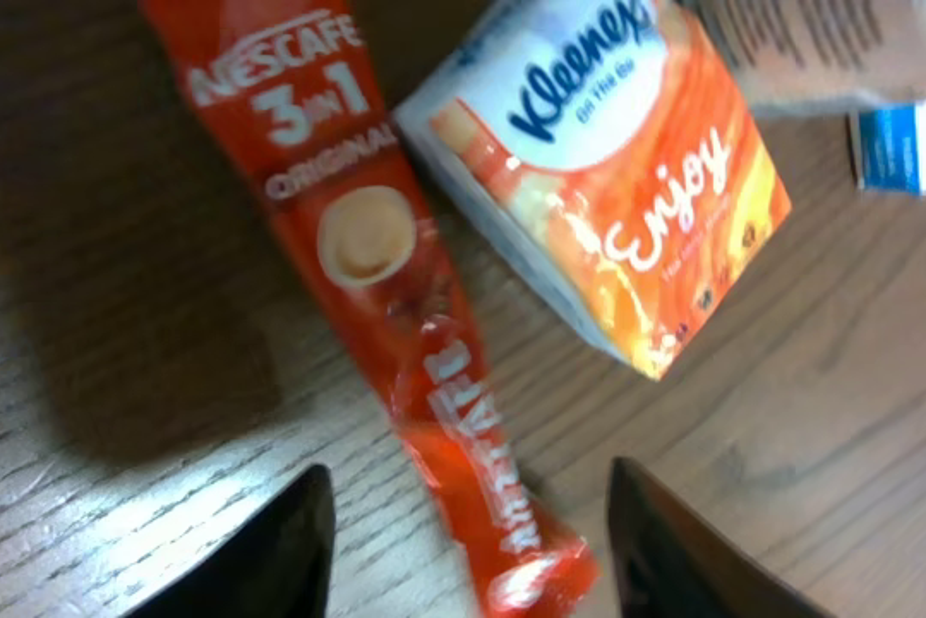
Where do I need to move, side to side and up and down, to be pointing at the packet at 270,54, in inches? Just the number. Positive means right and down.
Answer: [-1.1, -2.8]
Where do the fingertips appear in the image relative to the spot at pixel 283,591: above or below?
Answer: above
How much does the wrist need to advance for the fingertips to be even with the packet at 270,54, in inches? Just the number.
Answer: 0.7
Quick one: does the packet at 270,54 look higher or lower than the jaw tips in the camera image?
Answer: higher
